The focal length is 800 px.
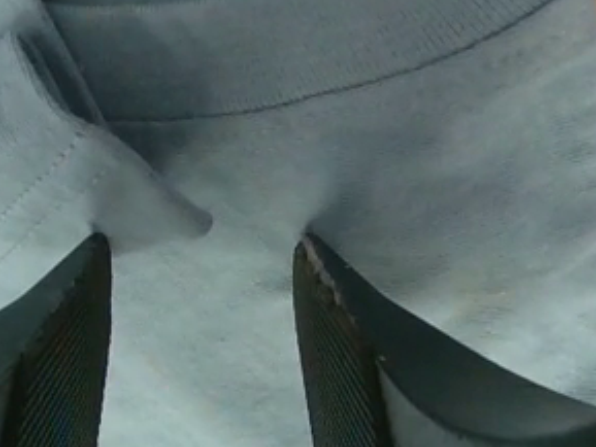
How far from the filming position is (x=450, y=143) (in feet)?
0.404

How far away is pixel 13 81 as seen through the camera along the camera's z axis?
0.406ft

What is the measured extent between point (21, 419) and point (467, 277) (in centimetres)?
8.6

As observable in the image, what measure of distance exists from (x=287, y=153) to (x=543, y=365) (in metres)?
0.062

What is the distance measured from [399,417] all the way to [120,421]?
132mm

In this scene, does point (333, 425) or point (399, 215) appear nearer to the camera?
point (333, 425)

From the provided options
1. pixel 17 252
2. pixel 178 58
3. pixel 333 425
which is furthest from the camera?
pixel 17 252

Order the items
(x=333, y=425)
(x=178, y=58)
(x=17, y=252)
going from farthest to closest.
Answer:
(x=17, y=252), (x=178, y=58), (x=333, y=425)

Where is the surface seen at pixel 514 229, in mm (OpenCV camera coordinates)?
(34, 1, 132)

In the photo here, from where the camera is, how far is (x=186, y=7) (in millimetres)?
118

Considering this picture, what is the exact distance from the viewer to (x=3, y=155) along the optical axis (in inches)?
5.14

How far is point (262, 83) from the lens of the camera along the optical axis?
12.4 cm

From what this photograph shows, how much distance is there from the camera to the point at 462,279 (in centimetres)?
14.2

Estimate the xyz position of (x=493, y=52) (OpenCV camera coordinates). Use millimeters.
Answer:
(27, -24, 111)

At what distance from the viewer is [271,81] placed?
0.124 meters

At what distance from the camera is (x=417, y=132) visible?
0.123 m

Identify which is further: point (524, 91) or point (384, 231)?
point (384, 231)

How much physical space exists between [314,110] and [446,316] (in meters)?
0.047

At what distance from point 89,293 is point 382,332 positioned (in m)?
0.046

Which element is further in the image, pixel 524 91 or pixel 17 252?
pixel 17 252

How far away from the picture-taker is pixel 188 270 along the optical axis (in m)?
0.156

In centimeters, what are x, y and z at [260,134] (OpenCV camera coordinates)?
(-0.6, -1.5, 13.1)
